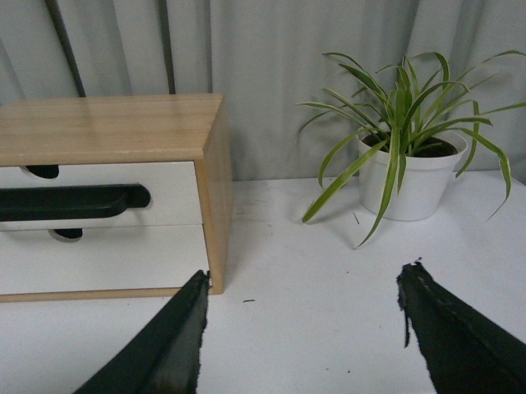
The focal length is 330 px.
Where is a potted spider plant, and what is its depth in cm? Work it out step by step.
Location: (408, 131)
Edge pixels: (411, 57), (414, 219)
Size in pixels = sqrt((414 - 411)^2 + (219 - 57)^2) = 162 px
Actual size ≈ 28.1 cm
Distance = focal length * actual size / size in pixels = 330 * 28.1 / 162 = 57.2 cm
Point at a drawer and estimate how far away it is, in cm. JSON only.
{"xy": [117, 258], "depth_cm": 39.3}
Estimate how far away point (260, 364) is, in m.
0.353
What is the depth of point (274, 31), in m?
0.549
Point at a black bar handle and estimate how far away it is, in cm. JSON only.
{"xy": [101, 200], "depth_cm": 32.7}
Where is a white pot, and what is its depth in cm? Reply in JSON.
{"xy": [428, 174], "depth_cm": 50.5}
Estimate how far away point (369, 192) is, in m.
0.576
